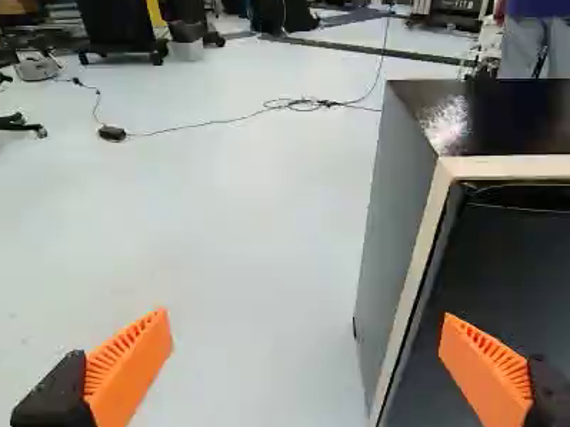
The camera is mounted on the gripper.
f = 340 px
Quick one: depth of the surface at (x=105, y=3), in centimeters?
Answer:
368 centimeters.
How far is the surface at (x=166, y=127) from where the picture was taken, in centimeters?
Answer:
260 centimeters.
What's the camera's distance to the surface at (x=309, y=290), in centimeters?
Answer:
126 centimeters.
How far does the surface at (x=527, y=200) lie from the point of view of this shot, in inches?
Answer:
15 inches.
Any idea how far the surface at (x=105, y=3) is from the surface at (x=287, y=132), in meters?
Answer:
2.62 meters.
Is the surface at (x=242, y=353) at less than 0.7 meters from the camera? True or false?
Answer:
False.
